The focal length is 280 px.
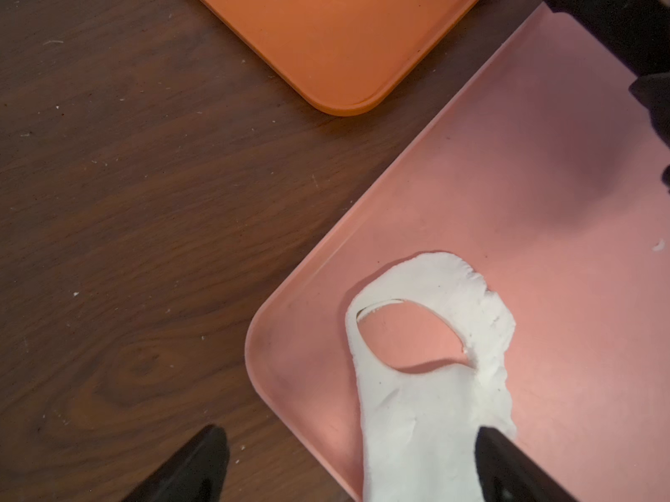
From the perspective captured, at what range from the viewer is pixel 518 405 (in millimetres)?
161

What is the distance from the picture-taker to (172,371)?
17.3 cm

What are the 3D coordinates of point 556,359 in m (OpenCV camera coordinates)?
(0.134, 0.061, 0.163)

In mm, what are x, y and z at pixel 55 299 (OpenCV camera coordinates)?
(-175, 28, 184)

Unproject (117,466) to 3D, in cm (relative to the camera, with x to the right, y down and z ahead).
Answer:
(-12.6, 11.7, 16.7)

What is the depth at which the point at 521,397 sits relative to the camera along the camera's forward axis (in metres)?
0.16

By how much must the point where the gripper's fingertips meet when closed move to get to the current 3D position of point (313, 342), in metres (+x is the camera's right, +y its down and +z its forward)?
(-0.017, 0.000, 0.077)

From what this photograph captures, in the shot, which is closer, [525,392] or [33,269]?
[525,392]

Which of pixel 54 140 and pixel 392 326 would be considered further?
pixel 54 140

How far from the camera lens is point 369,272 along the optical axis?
6.95 inches

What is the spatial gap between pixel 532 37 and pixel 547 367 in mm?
212

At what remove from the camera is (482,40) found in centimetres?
19.9

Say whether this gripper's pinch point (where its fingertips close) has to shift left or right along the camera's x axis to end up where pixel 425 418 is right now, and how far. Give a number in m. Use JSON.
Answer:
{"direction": "right", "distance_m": 0.047}

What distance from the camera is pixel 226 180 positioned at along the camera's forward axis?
19.0 cm

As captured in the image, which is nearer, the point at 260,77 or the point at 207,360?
the point at 207,360

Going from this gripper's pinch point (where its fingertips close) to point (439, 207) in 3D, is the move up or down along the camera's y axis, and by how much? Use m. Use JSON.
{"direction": "up", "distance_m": 0.078}

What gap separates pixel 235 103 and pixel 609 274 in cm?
26.6

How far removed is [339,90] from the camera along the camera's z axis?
0.19m

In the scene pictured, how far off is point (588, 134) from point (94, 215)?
0.33 m

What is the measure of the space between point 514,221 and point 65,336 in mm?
290

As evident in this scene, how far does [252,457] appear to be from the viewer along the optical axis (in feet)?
0.54

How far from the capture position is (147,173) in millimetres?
194

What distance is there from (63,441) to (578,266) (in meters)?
0.33

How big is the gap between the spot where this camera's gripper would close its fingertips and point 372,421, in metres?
0.08

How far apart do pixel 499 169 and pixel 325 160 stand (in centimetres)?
11.6

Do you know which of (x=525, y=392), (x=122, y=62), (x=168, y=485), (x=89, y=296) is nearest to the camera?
(x=168, y=485)

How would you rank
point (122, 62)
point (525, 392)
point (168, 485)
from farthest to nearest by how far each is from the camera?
point (122, 62) > point (525, 392) > point (168, 485)
